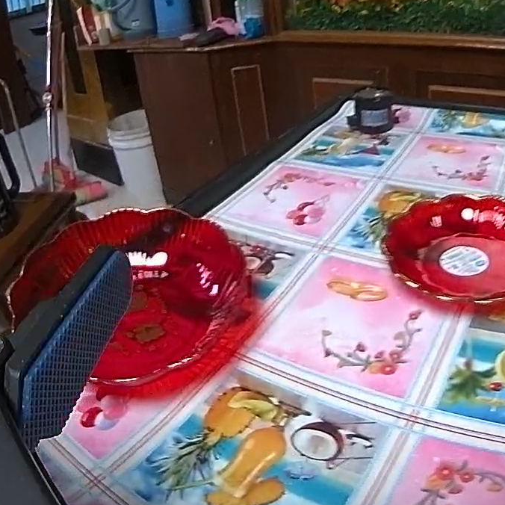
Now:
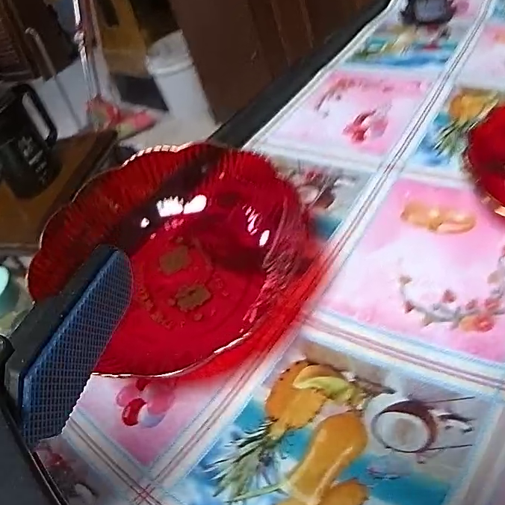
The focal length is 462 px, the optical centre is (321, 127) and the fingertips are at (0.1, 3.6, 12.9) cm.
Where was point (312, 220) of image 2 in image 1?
[254, 282]
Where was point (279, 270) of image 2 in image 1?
[223, 317]
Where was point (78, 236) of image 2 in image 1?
[54, 271]
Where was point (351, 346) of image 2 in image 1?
[278, 378]
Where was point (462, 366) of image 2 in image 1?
[367, 399]
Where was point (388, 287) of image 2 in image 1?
[312, 337]
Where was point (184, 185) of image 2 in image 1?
[148, 242]
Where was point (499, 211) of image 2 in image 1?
[409, 285]
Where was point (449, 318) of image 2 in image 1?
[359, 363]
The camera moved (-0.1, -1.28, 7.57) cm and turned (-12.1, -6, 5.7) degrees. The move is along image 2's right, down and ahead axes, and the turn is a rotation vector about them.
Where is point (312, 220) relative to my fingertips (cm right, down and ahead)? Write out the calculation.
Match in image 1: (254, 282)
Lens distortion: too large to triangulate
Estimated depth ≈ 33.6 cm
Right of the camera = (x − centre x) × depth / focal length = (312 − 321) × 33.6 / 462 = -0.7 cm
Down from the camera = (y − centre y) × depth / focal length = (220 − 127) × 33.6 / 462 = 6.8 cm
From the fingertips = (right, down, depth) − fingertips = (-0.7, 6.8, 33.6) − (0.1, 3.6, 12.9) = (-0.8, 3.2, 20.7) cm
Between the fingers? no
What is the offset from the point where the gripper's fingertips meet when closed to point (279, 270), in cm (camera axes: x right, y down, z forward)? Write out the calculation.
Match in image 1: (223, 317)
Lens distortion: too large to triangulate
Estimated depth ≈ 27.4 cm
Right of the camera ≈ -2.6 cm
Down from the camera ≈ 8.9 cm
From the fingertips = (right, down, depth) − fingertips = (-2.6, 8.9, 27.4) − (0.1, 3.6, 12.9) = (-2.7, 5.3, 14.5) cm
Between the fingers? no
